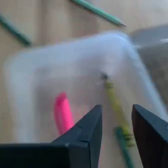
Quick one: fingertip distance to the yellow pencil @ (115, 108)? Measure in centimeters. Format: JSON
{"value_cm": 7.4}
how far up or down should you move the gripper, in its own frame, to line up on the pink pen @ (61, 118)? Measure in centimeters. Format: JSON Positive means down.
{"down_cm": 3.4}
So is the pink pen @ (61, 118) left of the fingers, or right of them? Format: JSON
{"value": "left"}
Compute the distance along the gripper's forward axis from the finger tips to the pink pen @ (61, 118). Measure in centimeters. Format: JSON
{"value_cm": 4.1}
